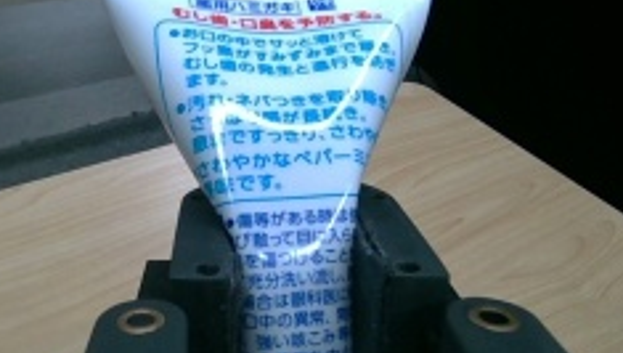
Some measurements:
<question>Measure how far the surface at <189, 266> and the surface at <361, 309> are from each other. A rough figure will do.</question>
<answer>Approximately 27 mm.</answer>
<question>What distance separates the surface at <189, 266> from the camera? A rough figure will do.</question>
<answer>Approximately 77 mm.</answer>
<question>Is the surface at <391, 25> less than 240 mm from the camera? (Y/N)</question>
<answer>Y.</answer>
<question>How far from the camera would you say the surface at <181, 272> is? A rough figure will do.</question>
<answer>Approximately 76 mm.</answer>
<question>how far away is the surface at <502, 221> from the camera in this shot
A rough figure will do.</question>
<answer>Approximately 481 mm.</answer>
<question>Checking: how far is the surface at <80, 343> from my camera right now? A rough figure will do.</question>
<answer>Approximately 314 mm.</answer>
